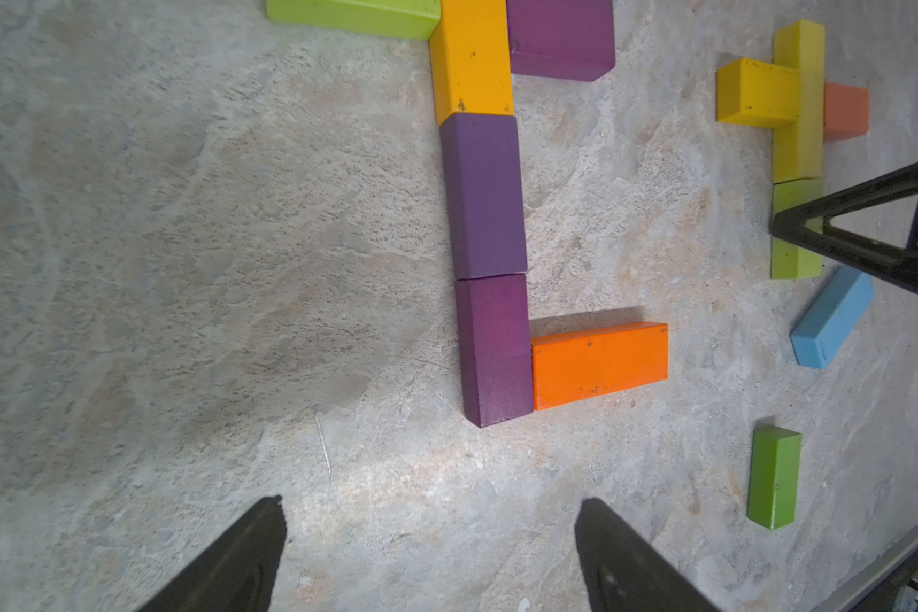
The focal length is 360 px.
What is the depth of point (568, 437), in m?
0.183
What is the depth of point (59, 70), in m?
0.103
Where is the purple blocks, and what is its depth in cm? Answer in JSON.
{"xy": [484, 193], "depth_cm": 14.1}
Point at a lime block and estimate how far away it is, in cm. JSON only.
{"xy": [794, 195], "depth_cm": 23.0}
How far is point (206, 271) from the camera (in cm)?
11.9
